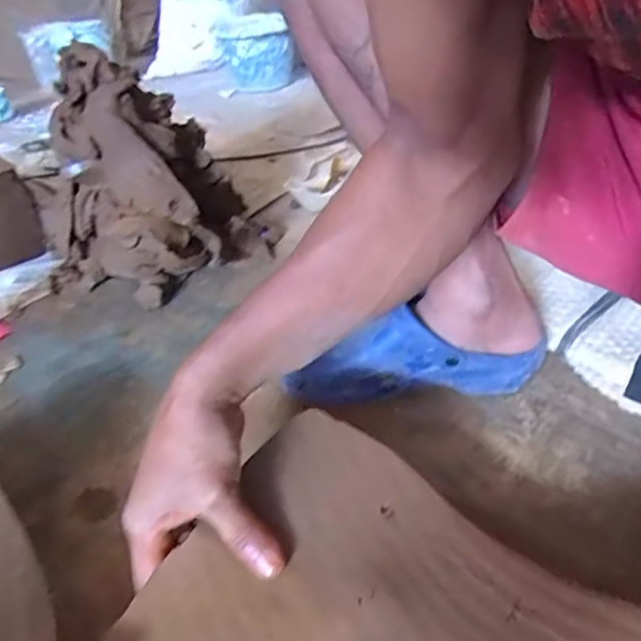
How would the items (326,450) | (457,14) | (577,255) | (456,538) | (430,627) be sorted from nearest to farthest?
1. (457,14)
2. (430,627)
3. (456,538)
4. (326,450)
5. (577,255)

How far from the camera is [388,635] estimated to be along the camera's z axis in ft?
0.980

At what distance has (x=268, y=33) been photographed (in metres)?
1.411

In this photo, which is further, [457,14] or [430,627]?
[430,627]

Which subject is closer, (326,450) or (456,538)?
(456,538)

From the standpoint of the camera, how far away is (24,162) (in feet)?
3.846

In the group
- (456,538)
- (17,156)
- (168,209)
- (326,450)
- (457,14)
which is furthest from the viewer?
(17,156)

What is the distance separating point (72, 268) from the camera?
773 mm

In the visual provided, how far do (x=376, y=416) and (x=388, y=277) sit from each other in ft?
0.664

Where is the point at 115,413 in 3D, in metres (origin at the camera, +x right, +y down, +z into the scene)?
(-0.209, 0.095, 0.561)

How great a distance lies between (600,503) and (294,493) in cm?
25.6

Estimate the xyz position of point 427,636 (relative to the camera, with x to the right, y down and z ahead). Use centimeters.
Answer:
(6.0, 17.7, 30.0)

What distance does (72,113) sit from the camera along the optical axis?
68.7cm

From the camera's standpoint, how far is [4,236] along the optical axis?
2.622 feet

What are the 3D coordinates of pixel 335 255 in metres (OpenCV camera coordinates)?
(0.009, -0.041, 0.351)

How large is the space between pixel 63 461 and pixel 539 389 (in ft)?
1.518

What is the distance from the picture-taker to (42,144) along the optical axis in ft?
4.027

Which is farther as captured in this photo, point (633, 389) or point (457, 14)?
point (633, 389)

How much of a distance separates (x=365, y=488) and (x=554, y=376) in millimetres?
276

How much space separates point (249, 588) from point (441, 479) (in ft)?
0.690

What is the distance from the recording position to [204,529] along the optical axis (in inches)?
13.58

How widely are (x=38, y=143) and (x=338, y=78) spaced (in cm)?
105.7

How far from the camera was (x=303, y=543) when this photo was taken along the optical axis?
0.344m
